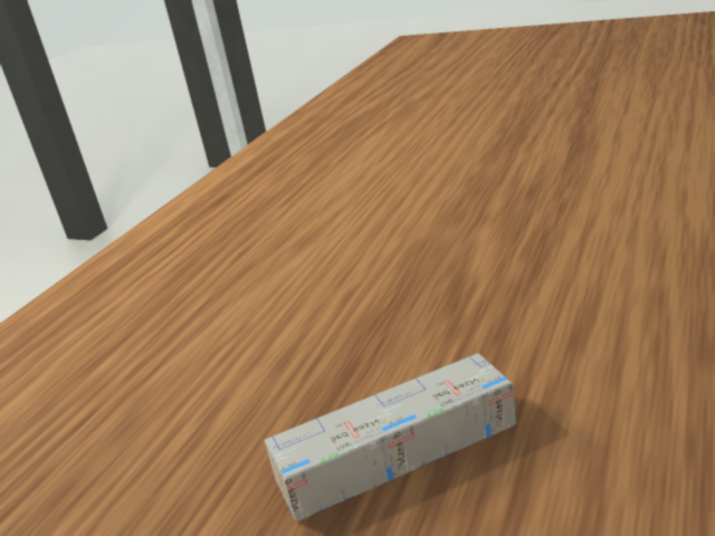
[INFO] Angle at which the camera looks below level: 28 degrees
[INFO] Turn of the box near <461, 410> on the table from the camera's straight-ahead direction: 72 degrees
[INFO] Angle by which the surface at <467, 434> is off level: 90 degrees
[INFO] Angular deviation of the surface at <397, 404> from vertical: 90 degrees
